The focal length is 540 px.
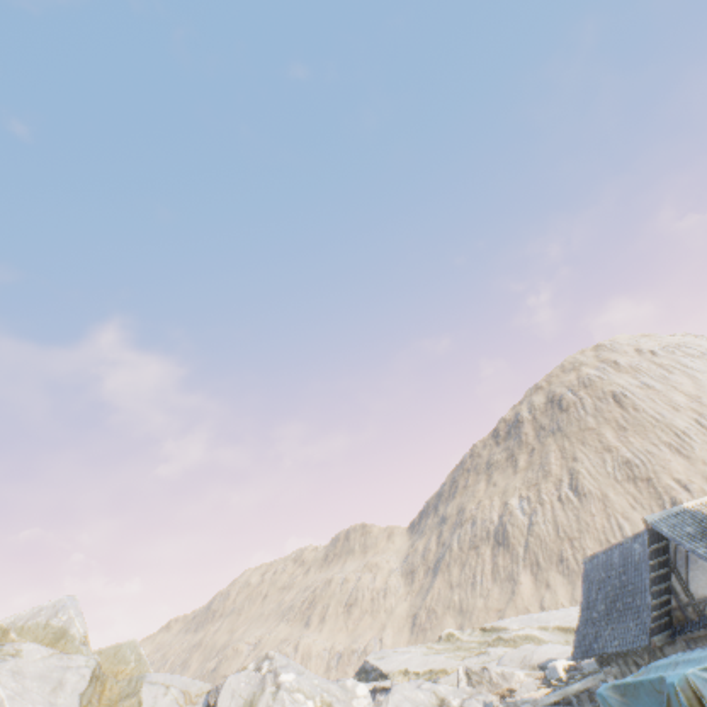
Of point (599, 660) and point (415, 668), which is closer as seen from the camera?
point (599, 660)

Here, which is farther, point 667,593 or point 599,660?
point 599,660

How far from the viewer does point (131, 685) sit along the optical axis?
25.7 metres

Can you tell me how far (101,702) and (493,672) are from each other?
17878mm

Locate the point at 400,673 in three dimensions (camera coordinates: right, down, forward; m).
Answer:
(2.99, 19.26, 34.96)

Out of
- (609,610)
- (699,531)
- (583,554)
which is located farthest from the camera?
(583,554)

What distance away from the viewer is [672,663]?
14.4 metres

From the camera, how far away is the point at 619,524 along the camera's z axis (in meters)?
71.2

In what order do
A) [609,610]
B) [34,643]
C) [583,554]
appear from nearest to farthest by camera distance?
1. [609,610]
2. [34,643]
3. [583,554]

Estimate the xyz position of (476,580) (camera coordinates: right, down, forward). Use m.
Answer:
(18.36, 32.69, 82.36)

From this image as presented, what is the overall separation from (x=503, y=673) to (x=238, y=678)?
12720 millimetres

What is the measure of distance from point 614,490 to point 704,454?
1270 cm

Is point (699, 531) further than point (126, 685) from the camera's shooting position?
No

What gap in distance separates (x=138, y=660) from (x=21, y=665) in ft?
31.1

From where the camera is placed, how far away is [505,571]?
79.4 metres

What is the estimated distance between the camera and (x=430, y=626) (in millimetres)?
81667

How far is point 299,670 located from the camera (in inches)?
1020

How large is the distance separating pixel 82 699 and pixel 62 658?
1.97 m

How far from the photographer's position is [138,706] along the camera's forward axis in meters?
24.7

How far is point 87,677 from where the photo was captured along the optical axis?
954 inches

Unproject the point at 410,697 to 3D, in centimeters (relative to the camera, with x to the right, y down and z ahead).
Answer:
(266, 1523, 2579)

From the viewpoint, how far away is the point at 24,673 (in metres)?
22.7

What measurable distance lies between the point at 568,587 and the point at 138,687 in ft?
191
